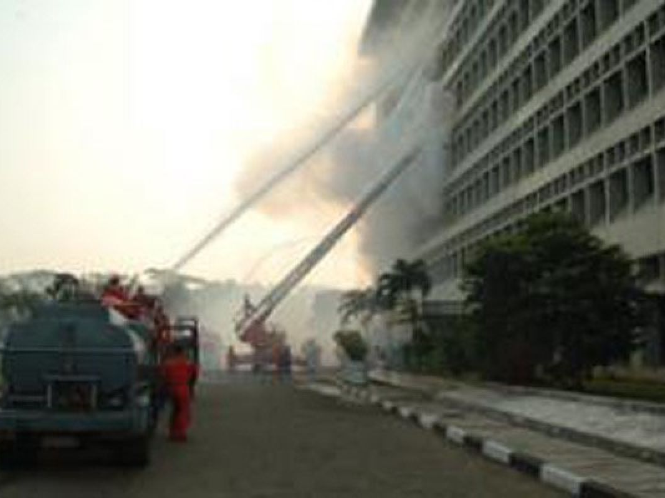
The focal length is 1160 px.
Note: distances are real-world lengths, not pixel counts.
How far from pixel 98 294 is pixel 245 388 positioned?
28149mm

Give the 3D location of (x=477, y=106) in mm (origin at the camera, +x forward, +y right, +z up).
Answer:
(73077, 9182, 9044)

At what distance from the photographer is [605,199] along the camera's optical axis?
45.2 m

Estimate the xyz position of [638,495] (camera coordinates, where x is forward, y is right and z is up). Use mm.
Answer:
(12039, 3193, -2579)

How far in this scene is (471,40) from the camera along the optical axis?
7446 centimetres

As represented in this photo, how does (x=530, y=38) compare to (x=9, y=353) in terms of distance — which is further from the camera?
(x=530, y=38)

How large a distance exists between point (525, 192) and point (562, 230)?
82.3ft

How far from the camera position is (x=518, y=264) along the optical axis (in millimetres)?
33154

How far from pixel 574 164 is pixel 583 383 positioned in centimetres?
1555

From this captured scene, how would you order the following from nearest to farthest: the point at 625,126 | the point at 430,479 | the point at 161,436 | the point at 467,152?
the point at 430,479, the point at 161,436, the point at 625,126, the point at 467,152

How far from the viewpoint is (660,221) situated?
127ft

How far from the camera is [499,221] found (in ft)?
213

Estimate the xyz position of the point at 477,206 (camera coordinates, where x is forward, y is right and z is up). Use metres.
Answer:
(72.52, 9.11, 2.64)

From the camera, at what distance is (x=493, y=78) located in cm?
6720

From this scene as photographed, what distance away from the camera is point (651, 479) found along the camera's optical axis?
13547 millimetres

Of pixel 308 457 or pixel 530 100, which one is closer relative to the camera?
pixel 308 457

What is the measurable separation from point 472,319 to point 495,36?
32.7 metres

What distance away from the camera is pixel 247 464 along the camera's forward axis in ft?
53.9

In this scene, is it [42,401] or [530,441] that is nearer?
[42,401]

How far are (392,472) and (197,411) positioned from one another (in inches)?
591

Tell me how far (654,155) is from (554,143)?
13141mm

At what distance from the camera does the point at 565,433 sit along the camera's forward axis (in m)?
19.9

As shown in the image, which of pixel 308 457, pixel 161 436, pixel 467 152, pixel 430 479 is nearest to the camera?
pixel 430 479
